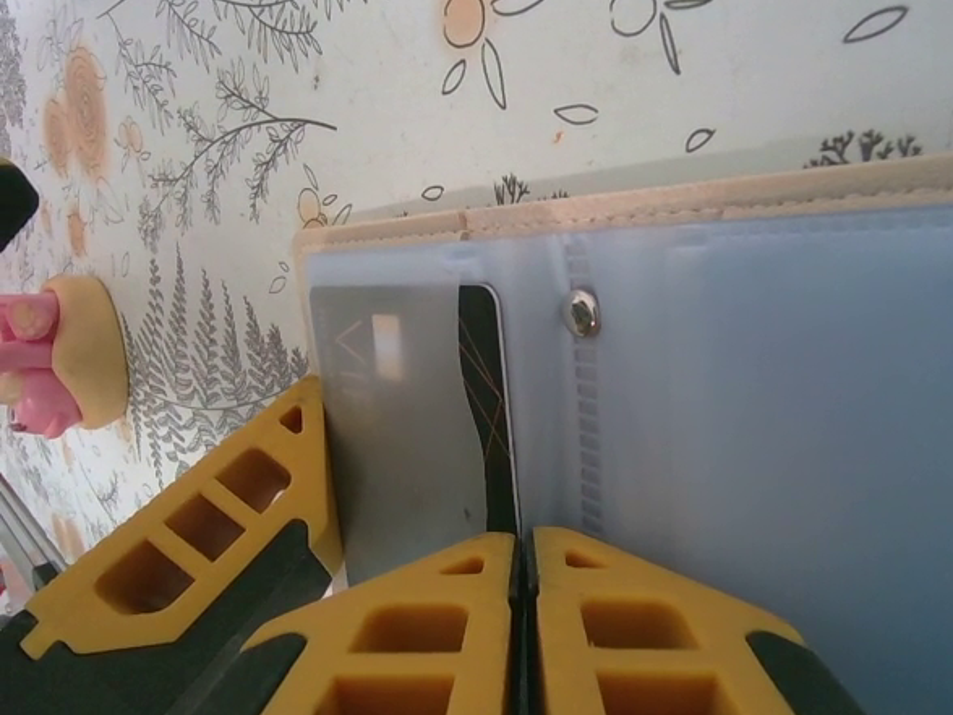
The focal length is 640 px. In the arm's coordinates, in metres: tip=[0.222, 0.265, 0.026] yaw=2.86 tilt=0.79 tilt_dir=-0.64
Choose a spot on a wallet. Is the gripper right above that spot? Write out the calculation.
Wallet: pixel (778, 412)
Where the gripper would land: (568, 536)
Error right in the image ≈ 0.030 m
Error up in the image ≈ 0.026 m
Image right, in the arm's axes = (cos(yaw), sin(yaw)) = (cos(2.86), sin(2.86)) = (-0.961, 0.278)
Image up, in the arm's axes = (-sin(yaw), cos(yaw)) = (-0.278, -0.961)
Move = error right × image right + error up × image up = 0.030 × (-0.961, 0.278) + 0.026 × (-0.278, -0.961) = (-0.036, -0.017) m
Goal = tip + move = (0.222, 0.265) + (-0.036, -0.017) = (0.186, 0.248) m
Length of the move = √((-0.036)² + (-0.017)²) = 0.040 m
Lined up (within 0.02 m)? 0.040 ≥ 0.02, so no
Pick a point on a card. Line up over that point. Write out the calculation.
Card: pixel (405, 428)
Where the gripper would land: (568, 536)
Error right in the image ≈ -0.037 m
Error up in the image ≈ 0.009 m
Image right, in the arm's axes = (cos(yaw), sin(yaw)) = (cos(2.86), sin(2.86)) = (-0.961, 0.278)
Image up, in the arm's axes = (-sin(yaw), cos(yaw)) = (-0.278, -0.961)
Move = error right × image right + error up × image up = -0.037 × (-0.961, 0.278) + 0.009 × (-0.278, -0.961) = (0.033, -0.019) m
Goal = tip + move = (0.222, 0.265) + (0.033, -0.019) = (0.255, 0.246) m
Length of the move = √(0.033² + (-0.019)²) = 0.038 m
Lined up to begin with (within 0.02 m)? 0.038 ≥ 0.02, so no
